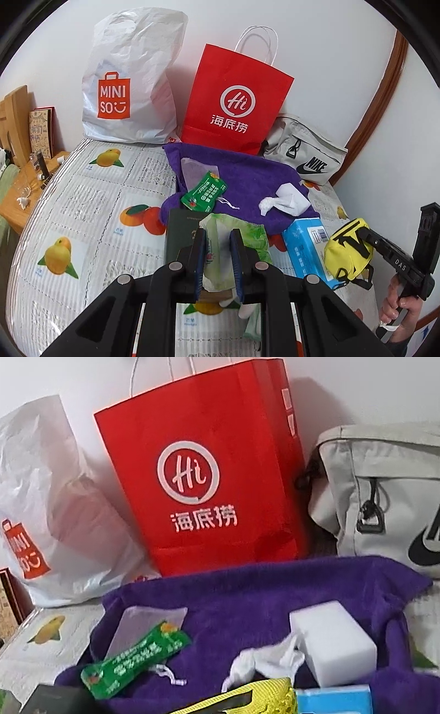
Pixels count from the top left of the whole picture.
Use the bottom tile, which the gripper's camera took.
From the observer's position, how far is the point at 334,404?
47.3 centimetres

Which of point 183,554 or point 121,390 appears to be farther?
point 121,390

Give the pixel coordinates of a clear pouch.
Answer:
(143, 625)

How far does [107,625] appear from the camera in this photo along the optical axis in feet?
1.404

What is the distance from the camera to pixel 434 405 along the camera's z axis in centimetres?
42.0

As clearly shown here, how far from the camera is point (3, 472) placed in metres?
0.458

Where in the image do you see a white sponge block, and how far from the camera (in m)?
(335,642), 0.269 m

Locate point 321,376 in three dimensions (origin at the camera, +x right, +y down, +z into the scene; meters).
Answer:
(0.131, -0.230, 0.462)

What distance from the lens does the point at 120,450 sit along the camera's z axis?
0.475 metres

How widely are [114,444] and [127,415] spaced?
0.048 metres

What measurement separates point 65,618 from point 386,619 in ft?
1.555

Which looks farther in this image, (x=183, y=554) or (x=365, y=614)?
(x=183, y=554)

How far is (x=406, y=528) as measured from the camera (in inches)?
14.22

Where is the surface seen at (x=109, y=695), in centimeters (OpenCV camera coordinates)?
(-11.6, 15.5, 32.8)

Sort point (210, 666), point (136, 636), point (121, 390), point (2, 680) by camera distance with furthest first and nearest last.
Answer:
point (121, 390) → point (2, 680) → point (136, 636) → point (210, 666)

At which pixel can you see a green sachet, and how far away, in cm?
(132,664), 36.1 cm

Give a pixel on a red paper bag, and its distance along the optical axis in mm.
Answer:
(208,478), 445 mm

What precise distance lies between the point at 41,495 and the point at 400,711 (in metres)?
0.487

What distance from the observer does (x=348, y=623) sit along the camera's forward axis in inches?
11.26

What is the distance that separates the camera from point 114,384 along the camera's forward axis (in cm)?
56.0

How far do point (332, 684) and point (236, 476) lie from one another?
26.5 cm

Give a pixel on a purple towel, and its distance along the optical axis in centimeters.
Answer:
[255,619], 39.2 centimeters
